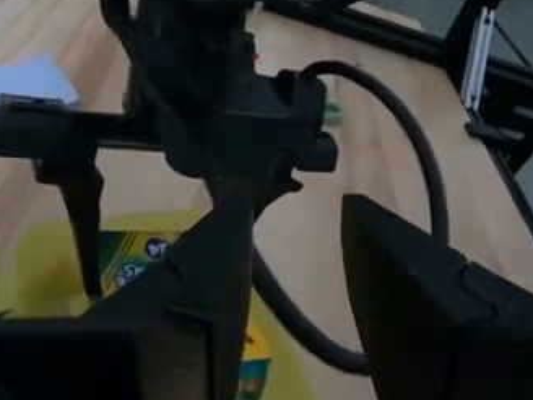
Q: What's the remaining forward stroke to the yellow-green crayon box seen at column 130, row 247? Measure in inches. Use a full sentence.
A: For the fingertips to be even with the yellow-green crayon box seen at column 130, row 247, the arm must advance 6.8 inches.
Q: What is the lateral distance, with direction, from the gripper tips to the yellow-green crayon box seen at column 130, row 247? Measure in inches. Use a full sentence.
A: The lateral move that lines the hand up with the yellow-green crayon box seen at column 130, row 247 is 3.3 inches left.
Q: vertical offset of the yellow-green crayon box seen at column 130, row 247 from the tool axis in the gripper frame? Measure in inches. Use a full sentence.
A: The gripper's vertical error to the yellow-green crayon box seen at column 130, row 247, expressed in its own frame, is 4.6 inches down.
